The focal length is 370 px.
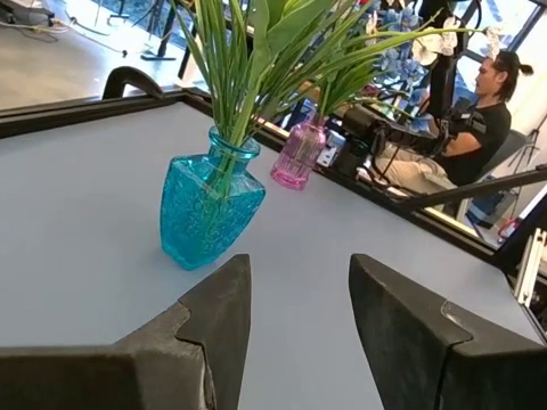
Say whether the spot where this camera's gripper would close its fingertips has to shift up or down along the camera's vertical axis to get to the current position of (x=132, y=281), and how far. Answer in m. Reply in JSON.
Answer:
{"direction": "down", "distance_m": 0.044}

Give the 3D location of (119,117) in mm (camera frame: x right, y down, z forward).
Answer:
(-239, -135, 567)

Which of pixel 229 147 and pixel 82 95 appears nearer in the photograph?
pixel 229 147

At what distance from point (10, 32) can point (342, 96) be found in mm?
3625

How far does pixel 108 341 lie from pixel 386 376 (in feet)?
0.738

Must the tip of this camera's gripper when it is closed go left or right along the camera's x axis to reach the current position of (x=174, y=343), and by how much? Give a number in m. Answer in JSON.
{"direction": "left", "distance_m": 0.024}

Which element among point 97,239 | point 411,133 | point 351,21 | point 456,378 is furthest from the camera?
point 411,133

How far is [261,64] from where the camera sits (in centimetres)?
24.5

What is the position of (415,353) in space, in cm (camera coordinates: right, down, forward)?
(2.6, 2.8, 6.9)

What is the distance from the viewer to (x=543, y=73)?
12.670 ft

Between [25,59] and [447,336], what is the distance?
343.5 centimetres

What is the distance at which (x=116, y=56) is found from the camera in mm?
3703

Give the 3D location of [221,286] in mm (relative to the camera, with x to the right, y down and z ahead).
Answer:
(-12, 18, 82)

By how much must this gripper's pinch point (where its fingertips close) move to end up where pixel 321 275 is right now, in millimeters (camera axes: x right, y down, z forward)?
(49, 63, 326)

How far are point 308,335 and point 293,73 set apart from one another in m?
0.230

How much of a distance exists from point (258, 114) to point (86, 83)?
3068 mm

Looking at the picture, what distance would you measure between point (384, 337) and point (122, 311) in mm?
243

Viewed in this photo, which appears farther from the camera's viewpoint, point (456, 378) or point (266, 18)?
point (266, 18)

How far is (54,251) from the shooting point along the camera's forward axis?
0.294 metres

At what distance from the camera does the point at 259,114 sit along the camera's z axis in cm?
28.6

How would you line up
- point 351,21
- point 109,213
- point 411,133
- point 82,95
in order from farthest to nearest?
point 82,95 → point 411,133 → point 109,213 → point 351,21

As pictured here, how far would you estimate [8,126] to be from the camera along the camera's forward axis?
0.394m

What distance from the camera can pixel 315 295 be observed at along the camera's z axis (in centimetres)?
39.7

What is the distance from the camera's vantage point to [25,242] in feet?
0.948

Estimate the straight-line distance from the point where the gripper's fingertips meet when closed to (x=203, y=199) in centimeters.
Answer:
20.6

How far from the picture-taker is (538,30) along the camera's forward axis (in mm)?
3791

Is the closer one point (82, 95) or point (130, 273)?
point (130, 273)
